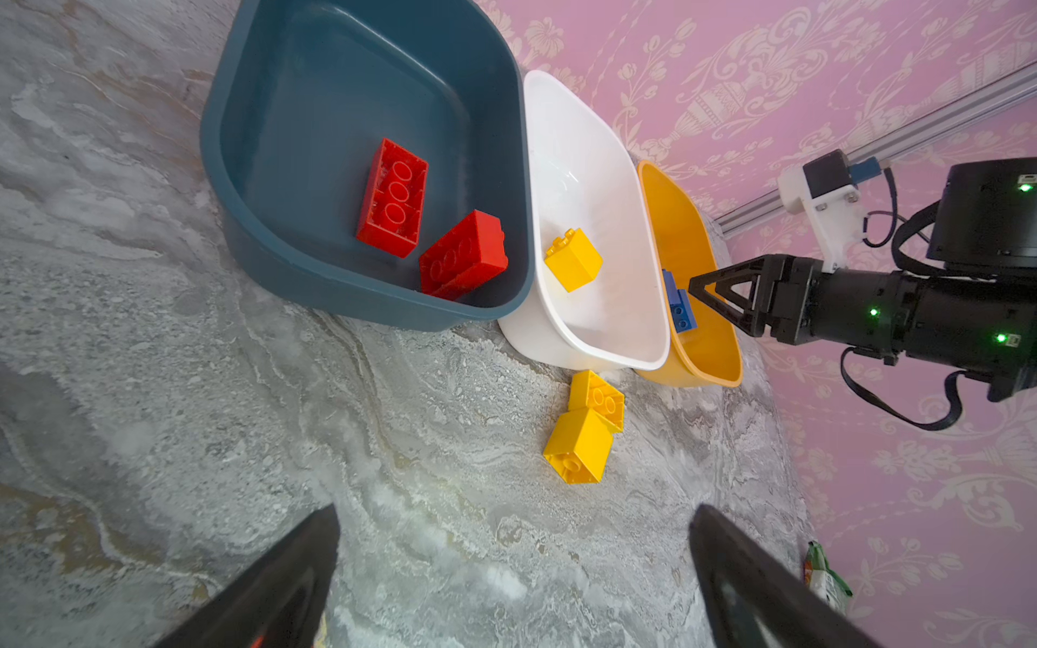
Input: What does the yellow lego at pixel (574, 260) measure across in mm?
Output: About 44mm
Input: What's the z-distance of the white tub from the camera in mm?
Output: About 364mm
Input: Please tell me the depth of the yellow lego at pixel (574, 260) as seen from the camera. Give it in mm.
Output: About 325mm
